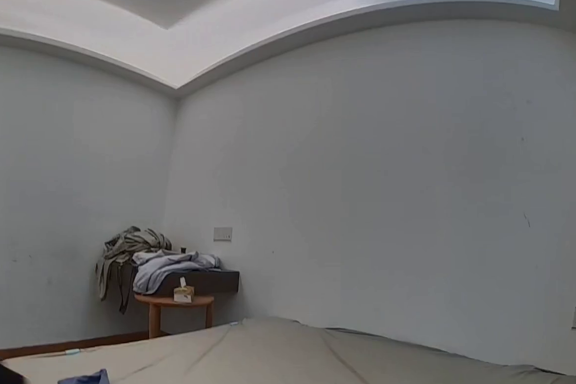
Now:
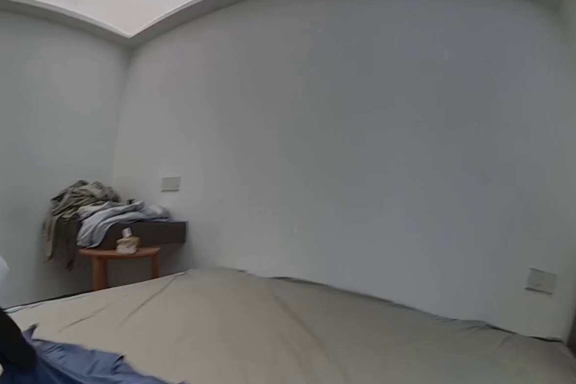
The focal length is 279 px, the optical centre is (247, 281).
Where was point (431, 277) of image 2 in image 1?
[480, 322]
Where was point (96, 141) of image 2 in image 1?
[147, 189]
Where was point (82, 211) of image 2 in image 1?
[137, 258]
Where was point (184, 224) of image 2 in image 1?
[236, 274]
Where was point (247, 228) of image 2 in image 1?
[299, 279]
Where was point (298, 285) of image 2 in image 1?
[350, 336]
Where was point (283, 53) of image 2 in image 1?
[327, 104]
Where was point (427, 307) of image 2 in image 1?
[476, 353]
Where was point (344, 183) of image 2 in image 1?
[394, 232]
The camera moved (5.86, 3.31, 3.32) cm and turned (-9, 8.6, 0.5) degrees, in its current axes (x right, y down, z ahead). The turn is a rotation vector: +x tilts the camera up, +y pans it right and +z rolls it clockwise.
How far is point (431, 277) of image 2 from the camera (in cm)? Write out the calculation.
Match in image 1: (480, 322)
Lens distortion: too large to triangulate
Estimated depth ≈ 109.5 cm
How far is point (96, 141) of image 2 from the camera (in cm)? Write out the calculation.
Match in image 1: (147, 189)
Lens distortion: too large to triangulate
Estimated depth ≈ 187.8 cm
